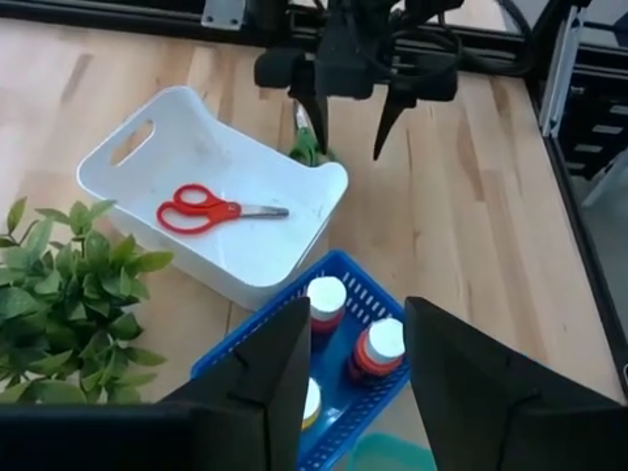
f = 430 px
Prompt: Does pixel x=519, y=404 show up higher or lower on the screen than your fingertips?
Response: Lower.

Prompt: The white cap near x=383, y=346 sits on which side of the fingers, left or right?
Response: Right.

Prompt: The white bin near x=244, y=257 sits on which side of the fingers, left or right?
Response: Left.

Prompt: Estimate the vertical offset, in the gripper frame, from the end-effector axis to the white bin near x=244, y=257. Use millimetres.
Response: 95 mm down.

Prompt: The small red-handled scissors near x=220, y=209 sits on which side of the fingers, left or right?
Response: Left.

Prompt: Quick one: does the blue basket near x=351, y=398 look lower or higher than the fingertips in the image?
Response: Lower.

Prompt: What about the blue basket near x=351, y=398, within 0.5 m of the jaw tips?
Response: Yes.

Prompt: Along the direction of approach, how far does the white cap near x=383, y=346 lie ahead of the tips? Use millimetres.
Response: 140 mm.

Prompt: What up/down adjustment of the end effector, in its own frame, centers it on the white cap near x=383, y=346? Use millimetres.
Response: 104 mm down.

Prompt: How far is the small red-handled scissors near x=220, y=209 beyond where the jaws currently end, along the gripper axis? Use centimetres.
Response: 29.7 cm.

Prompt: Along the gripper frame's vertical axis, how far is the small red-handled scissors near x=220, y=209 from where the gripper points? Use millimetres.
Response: 57 mm down.

